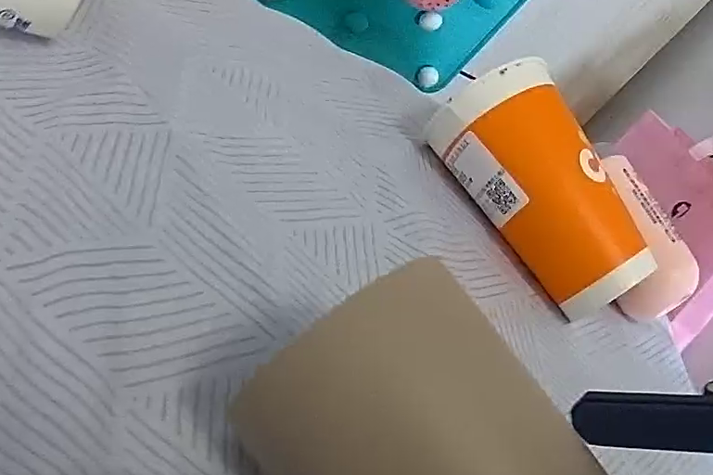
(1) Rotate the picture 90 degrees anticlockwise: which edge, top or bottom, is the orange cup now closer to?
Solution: top
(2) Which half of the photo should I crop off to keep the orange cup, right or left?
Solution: left
